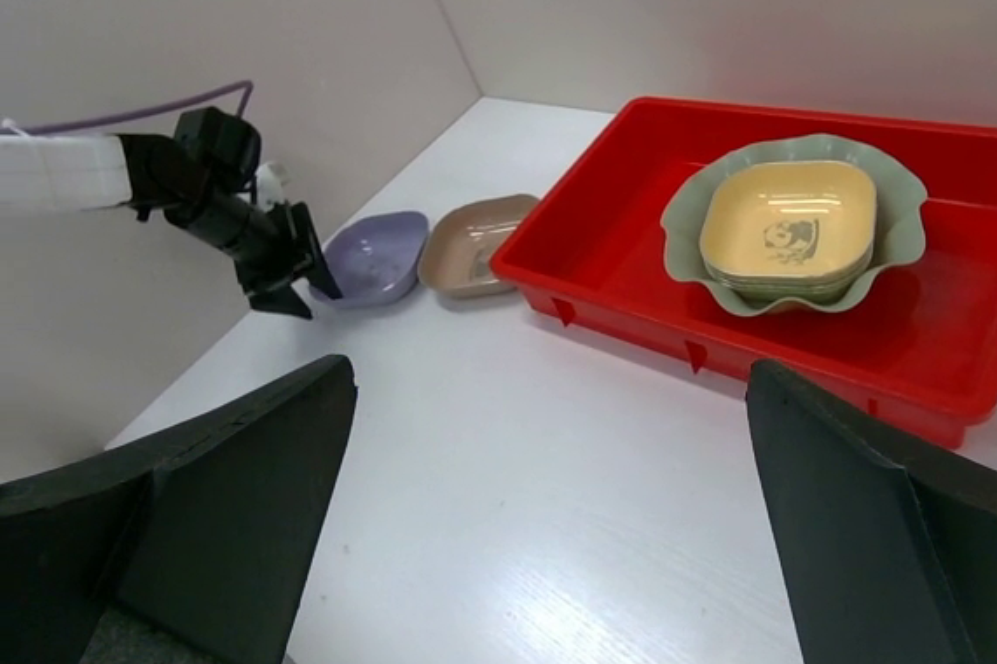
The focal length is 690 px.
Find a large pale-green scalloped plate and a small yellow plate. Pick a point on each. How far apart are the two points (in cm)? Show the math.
Large pale-green scalloped plate: at (901, 193), depth: about 57.8 cm
Small yellow plate: at (781, 219), depth: about 63.9 cm
Difference in the image plane: about 8.6 cm
Depth difference = 63.9 - 57.8 = 6.1 cm
Distance = sqrt(difference in the image plane^2 + depth difference^2) = sqrt(8.6^2 + 6.1^2) = 10.5 cm
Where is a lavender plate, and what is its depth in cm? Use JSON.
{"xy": [374, 252], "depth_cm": 87.0}
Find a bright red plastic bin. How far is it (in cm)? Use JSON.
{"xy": [921, 353], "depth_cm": 53.6}
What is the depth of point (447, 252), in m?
0.800
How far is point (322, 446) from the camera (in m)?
0.130
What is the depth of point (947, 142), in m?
0.600
